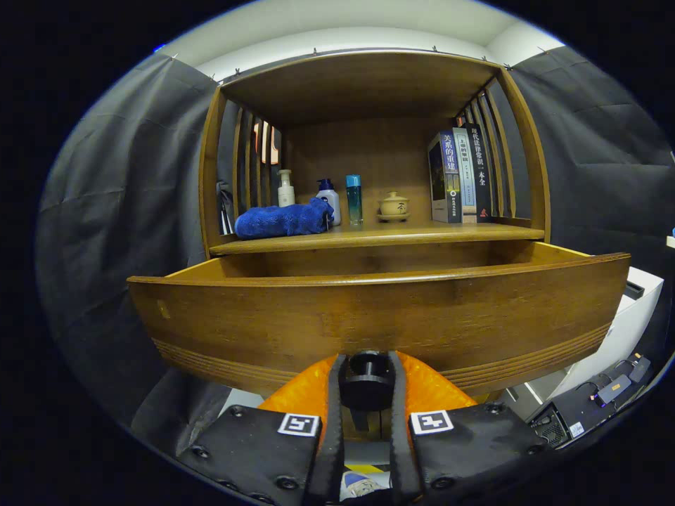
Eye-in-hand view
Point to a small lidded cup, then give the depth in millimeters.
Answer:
394,205, 570 mm
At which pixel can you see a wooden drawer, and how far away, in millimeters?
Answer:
375,316, 160 mm
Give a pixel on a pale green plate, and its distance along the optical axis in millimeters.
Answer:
no pale green plate in this image
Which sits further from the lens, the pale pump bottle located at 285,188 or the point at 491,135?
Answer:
the pale pump bottle located at 285,188
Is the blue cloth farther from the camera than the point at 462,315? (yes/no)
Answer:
yes
